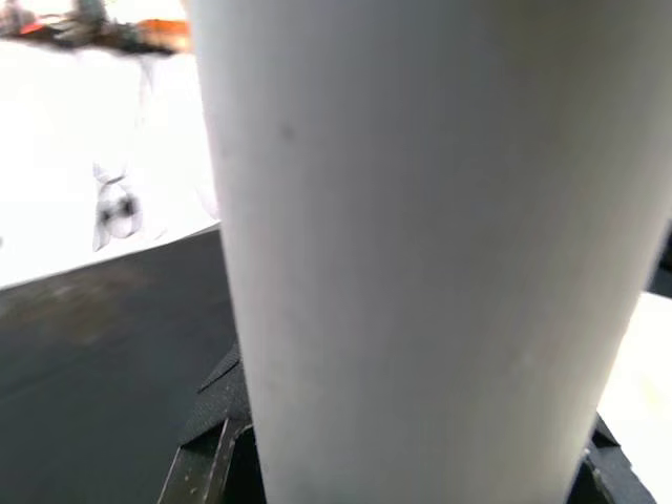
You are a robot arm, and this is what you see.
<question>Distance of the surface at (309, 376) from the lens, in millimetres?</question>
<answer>54 millimeters</answer>
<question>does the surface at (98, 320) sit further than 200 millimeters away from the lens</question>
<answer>yes</answer>
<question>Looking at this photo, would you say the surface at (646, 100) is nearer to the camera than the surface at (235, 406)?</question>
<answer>yes</answer>
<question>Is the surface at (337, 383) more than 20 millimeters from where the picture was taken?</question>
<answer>yes</answer>
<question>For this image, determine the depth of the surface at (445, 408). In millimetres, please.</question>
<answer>52 millimeters</answer>
